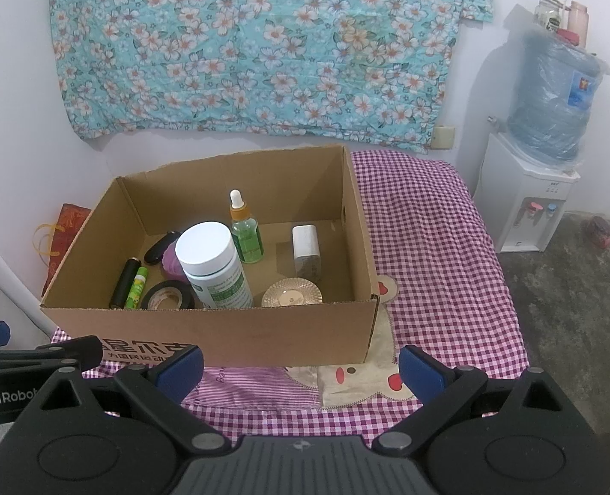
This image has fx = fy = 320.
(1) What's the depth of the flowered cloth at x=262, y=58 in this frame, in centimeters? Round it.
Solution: The camera is 76 centimeters from the flowered cloth at x=262, y=58.
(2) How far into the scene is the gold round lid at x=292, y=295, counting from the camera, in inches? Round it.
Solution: Roughly 11 inches.
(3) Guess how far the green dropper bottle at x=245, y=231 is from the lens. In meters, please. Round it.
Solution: Its depth is about 0.34 meters.
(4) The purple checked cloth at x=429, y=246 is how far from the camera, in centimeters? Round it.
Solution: Estimated at 36 centimeters.
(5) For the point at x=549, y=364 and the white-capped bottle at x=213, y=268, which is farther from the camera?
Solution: The more distant is the point at x=549, y=364.
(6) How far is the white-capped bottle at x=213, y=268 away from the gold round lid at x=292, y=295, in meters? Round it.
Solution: roughly 0.08 meters
